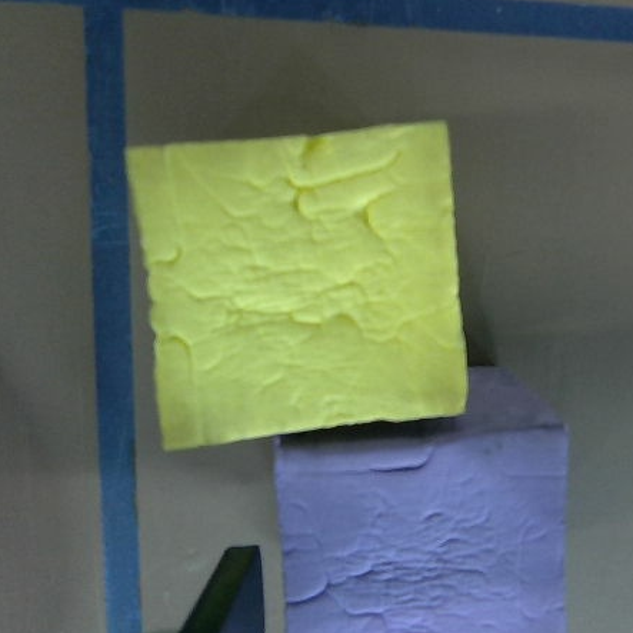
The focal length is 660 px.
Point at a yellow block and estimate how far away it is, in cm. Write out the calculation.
Location: (299, 255)
Opposite edges: (152, 298), (457, 272)
Span in pixels = √((457 - 152)² + (298 - 272)²) = 306 px
True span ≈ 5.9 cm
Distance = focal length × true span / span in pixels = 660 × 5.9 / 306 = 12.7 cm
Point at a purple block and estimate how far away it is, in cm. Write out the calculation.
Location: (423, 527)
Opposite edges: (279, 515), (563, 515)
Span in pixels = 563 - 279 = 284 px
True span ≈ 6.1 cm
Distance = focal length × true span / span in pixels = 660 × 6.1 / 284 = 14.2 cm
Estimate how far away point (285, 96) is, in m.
0.18
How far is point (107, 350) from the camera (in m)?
0.18
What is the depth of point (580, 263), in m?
0.20
